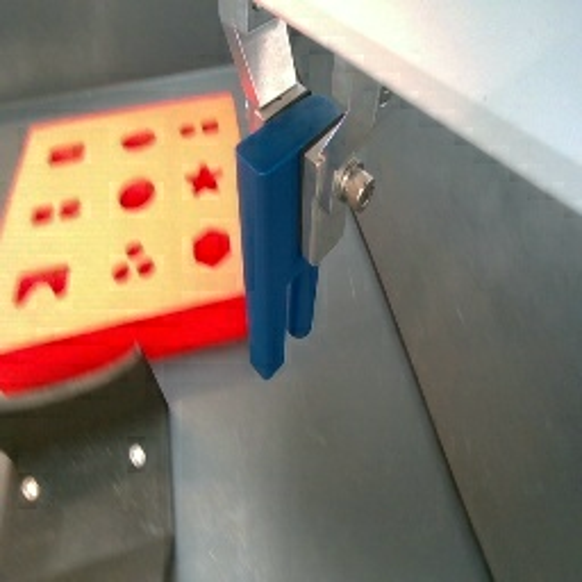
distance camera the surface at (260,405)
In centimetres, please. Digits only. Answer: 29.6
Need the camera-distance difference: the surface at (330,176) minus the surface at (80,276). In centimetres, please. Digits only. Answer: -17.9
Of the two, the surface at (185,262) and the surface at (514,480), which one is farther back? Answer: surface at (185,262)
